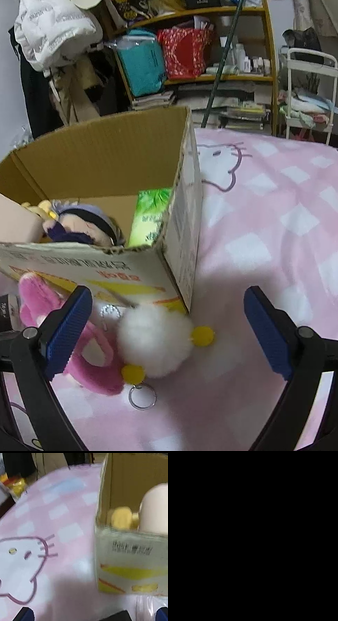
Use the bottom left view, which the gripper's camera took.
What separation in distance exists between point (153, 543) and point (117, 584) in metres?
0.075

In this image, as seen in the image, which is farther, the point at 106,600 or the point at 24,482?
the point at 24,482

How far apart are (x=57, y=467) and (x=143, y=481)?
885 millimetres

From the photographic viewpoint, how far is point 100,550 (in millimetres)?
104

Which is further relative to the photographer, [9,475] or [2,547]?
[9,475]

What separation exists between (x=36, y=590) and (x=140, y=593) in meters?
0.127

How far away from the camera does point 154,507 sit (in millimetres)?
98

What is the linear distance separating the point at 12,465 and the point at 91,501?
776mm

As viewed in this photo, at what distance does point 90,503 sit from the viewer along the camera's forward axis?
0.289 meters

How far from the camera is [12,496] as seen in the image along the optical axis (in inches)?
40.37

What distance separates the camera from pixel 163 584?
130 mm

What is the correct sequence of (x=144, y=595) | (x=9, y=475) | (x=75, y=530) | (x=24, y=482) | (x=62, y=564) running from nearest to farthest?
(x=144, y=595) → (x=62, y=564) → (x=75, y=530) → (x=9, y=475) → (x=24, y=482)

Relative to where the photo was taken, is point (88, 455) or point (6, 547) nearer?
point (6, 547)

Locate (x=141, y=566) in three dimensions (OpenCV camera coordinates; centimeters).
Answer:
(4.3, 2.2, 11.0)

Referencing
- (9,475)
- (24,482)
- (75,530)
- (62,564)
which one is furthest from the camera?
(24,482)

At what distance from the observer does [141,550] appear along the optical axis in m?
0.094

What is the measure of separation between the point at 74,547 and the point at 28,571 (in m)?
0.074

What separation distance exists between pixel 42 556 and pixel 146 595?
15.0 cm

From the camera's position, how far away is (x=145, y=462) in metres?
0.175

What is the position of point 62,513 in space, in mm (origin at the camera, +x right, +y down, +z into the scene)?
(-39, -44, 283)

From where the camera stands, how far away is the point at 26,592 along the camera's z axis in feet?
0.600

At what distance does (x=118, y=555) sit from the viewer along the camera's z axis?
104mm

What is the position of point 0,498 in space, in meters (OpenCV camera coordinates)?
(-0.626, -0.312, 1.044)
